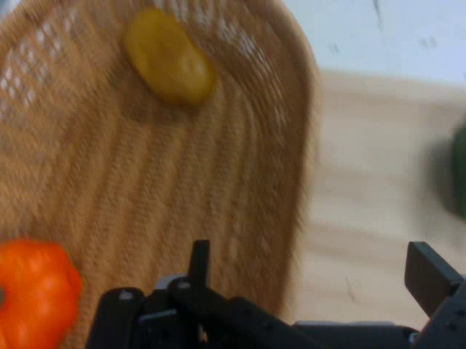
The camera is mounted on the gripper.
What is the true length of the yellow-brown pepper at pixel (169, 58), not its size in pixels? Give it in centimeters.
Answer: 8.9 cm
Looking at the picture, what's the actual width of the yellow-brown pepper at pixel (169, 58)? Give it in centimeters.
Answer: 4.9 cm
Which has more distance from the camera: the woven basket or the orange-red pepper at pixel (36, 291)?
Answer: The woven basket
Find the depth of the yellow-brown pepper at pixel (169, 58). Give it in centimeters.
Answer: 34.3 cm
